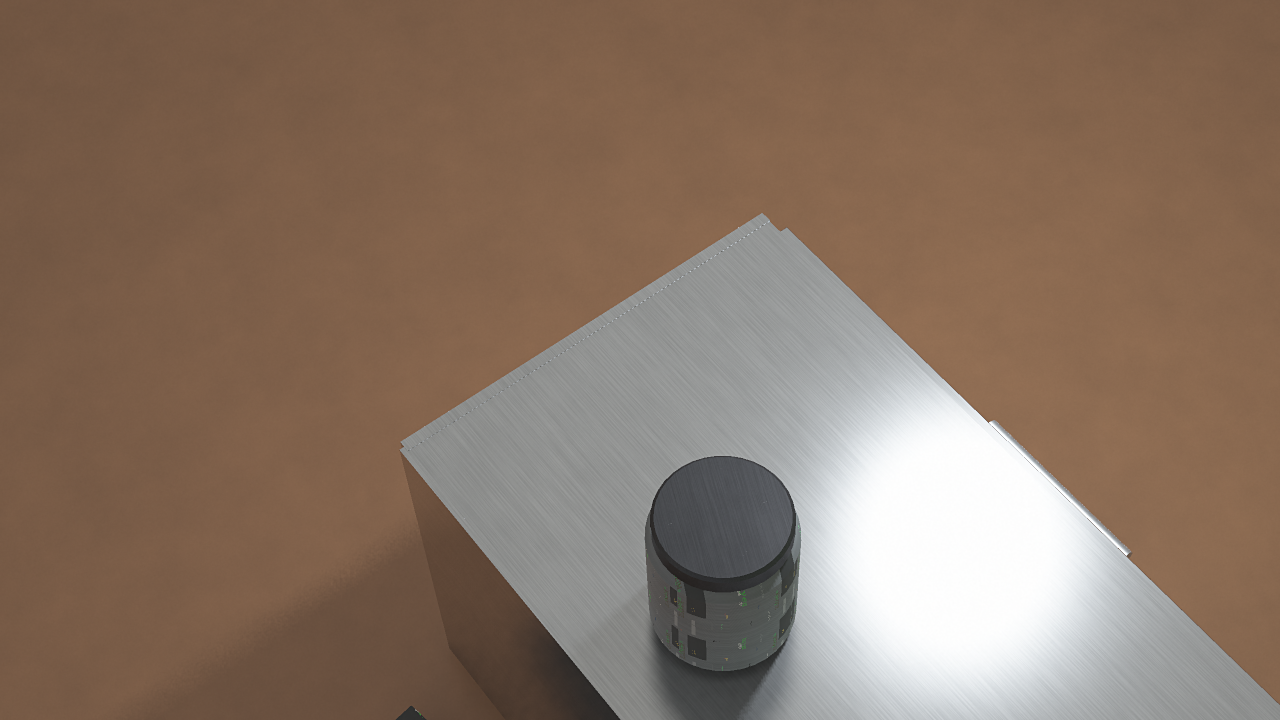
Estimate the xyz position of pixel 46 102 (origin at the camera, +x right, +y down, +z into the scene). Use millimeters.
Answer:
(-535, -232, 1810)

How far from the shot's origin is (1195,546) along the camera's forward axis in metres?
1.52

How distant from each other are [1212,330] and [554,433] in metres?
0.64

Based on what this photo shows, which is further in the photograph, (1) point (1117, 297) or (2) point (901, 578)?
(1) point (1117, 297)

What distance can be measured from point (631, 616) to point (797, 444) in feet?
0.51

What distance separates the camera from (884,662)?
3.826 ft

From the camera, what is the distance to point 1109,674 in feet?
3.80

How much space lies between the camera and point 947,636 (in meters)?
1.17

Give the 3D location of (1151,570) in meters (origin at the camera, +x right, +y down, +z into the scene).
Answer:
(0.385, 0.158, 1.509)

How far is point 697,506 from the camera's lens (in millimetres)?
1102

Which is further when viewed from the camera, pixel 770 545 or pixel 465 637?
pixel 465 637

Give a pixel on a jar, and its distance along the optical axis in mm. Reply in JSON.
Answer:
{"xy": [722, 563], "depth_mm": 1082}

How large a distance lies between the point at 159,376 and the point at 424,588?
0.30 m

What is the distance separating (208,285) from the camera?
5.538 ft

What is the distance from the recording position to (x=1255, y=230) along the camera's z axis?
1685 mm

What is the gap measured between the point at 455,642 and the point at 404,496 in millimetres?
155

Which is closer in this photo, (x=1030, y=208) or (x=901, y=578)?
(x=901, y=578)

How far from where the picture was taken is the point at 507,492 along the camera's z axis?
1.24 metres
